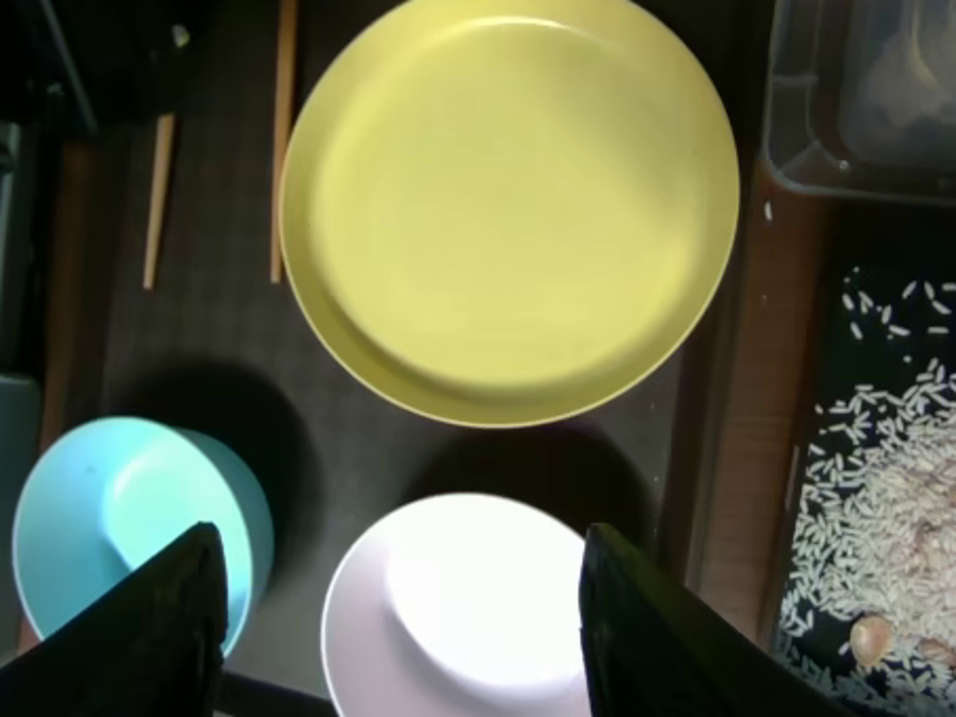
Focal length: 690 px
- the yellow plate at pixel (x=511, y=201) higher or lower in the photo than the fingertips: higher
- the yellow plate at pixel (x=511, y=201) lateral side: right
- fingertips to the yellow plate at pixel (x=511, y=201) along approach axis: 217 millimetres
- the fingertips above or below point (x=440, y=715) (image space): above
